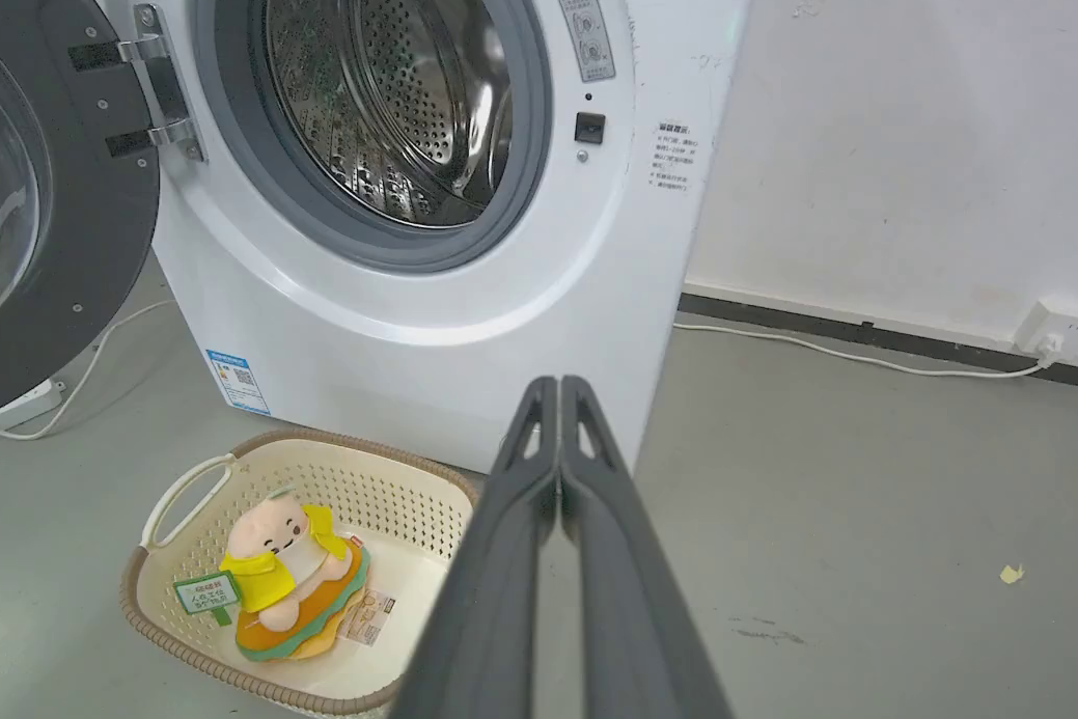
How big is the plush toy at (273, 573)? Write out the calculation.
Actual size ≈ 13.3 cm
Edges: (227, 546), (341, 615)
Size in pixels = √((341 - 227)² + (615 - 546)²) = 133 px
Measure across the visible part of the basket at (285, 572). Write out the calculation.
Actual size ≈ 25.2 cm
Edges: (238, 687), (341, 436)
Size in pixels = √((341 - 238)² + (687 - 436)²) = 271 px
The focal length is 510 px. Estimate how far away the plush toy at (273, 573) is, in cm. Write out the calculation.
Depth = focal length · actual size / size in pixels = 510 · 13.3 / 133 = 51.0 cm
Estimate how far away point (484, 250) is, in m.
0.494
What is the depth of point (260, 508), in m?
0.484
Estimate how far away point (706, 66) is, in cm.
33.4
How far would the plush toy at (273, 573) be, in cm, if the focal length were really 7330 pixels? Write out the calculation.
Depth = focal length · actual size / size in pixels = 7330 · 13.3 / 133 = 733.0 cm
